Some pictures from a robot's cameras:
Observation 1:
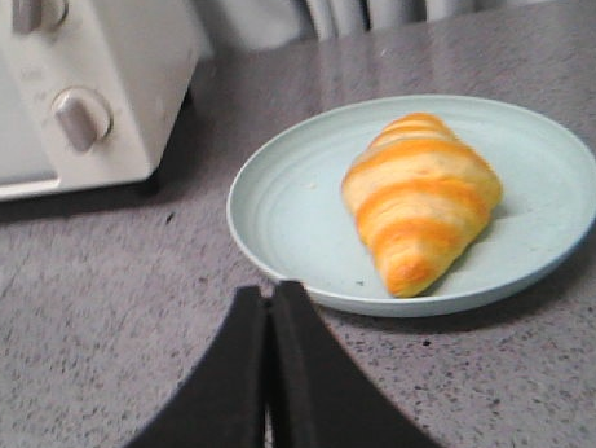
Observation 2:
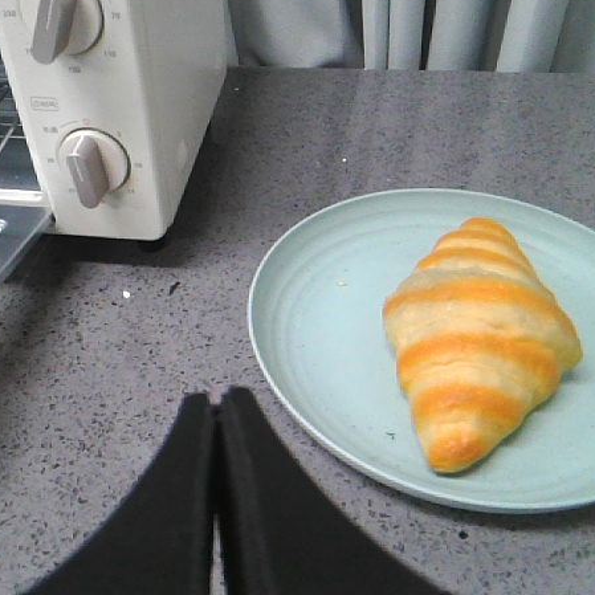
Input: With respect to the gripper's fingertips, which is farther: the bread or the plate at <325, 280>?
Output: The plate
